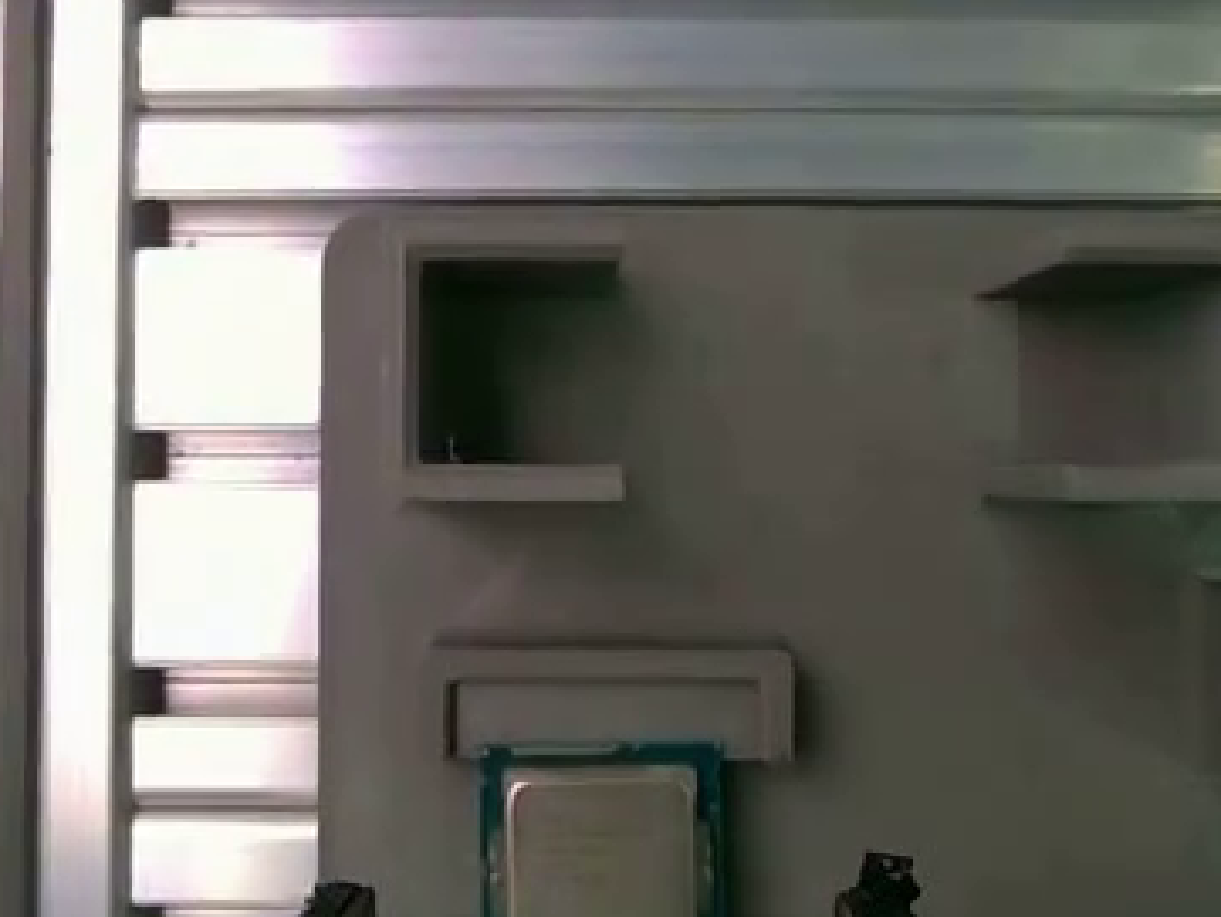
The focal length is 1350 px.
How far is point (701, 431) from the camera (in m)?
0.222
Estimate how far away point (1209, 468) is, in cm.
18.4
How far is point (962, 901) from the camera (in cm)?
21.9
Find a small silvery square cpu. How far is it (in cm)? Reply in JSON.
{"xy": [610, 834], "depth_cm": 20.5}
